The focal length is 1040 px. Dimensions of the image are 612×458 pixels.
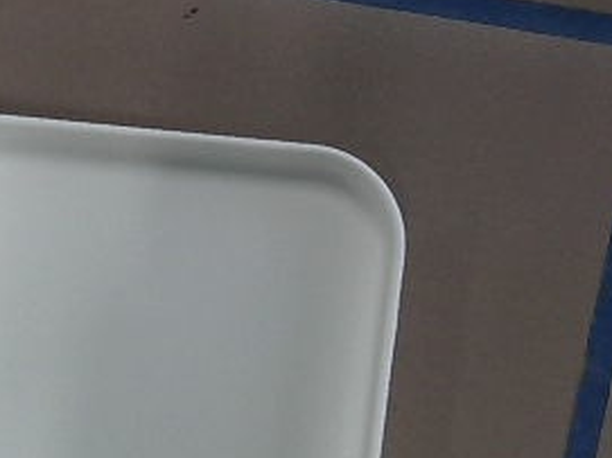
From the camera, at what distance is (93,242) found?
14.31 inches

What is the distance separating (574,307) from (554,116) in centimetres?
6.5

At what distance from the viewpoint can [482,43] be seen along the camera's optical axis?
1.200ft

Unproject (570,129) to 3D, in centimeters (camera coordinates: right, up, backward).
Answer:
(8.8, 3.3, -36.2)

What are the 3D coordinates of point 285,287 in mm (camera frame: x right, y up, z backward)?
(-7, -20, -359)

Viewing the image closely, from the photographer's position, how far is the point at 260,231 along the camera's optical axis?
0.360 metres

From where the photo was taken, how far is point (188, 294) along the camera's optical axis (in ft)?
1.182

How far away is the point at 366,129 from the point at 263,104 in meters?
0.037

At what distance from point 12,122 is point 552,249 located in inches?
7.51

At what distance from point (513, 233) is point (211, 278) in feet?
0.339

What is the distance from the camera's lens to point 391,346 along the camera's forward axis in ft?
1.156

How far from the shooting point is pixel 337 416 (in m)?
0.354

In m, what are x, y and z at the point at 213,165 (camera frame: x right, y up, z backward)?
(-0.032, 0.022, -0.362)

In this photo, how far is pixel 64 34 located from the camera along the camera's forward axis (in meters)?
0.372

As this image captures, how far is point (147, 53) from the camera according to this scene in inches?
14.58

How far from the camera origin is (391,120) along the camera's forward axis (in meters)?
0.365

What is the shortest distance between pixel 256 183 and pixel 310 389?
0.073m

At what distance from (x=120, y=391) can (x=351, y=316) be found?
0.277 ft
